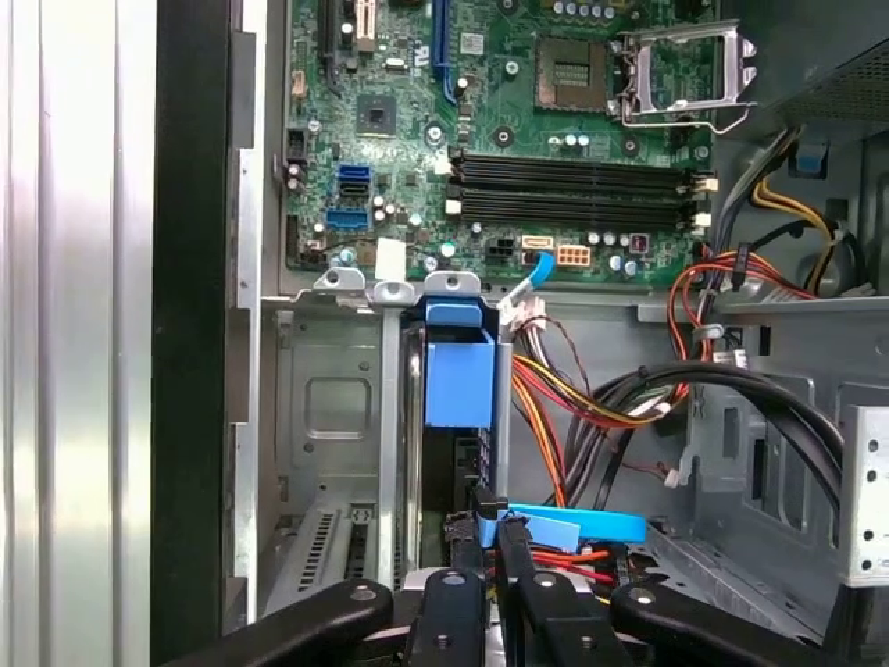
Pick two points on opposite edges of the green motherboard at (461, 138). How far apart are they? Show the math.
Actual size ≈ 24.4 cm
Edge pixels: (287, 135), (710, 144)
Size in the image = √((710 − 287)² + (144 − 135)²) = 423 px
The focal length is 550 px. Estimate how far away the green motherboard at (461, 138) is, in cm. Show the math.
Depth = focal length × actual size / size in the image = 550 × 24.4 / 423 = 31.7 cm
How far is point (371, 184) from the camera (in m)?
0.304
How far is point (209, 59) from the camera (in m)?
0.145
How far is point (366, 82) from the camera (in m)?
0.302
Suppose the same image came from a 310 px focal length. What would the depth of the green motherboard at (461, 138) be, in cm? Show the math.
Depth = focal length × actual size / size in the image = 310 × 24.4 / 423 = 17.9 cm
